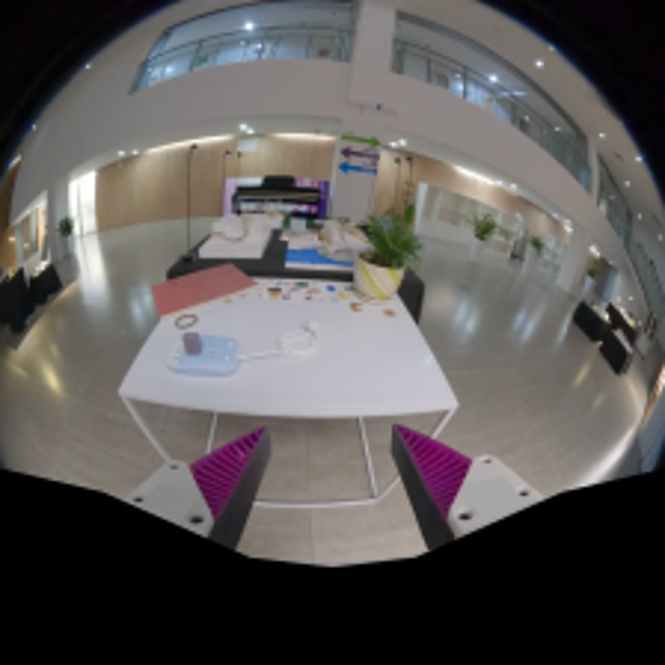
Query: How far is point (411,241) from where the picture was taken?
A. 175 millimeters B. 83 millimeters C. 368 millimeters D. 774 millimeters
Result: D
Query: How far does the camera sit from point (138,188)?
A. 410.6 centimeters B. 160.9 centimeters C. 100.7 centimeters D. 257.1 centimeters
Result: A
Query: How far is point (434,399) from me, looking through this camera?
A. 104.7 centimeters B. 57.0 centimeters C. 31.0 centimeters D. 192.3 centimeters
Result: B
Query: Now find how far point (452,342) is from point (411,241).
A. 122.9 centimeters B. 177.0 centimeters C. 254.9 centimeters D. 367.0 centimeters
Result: B
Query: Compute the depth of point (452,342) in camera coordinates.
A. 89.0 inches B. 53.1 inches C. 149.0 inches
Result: A
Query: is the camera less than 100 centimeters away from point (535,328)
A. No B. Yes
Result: A
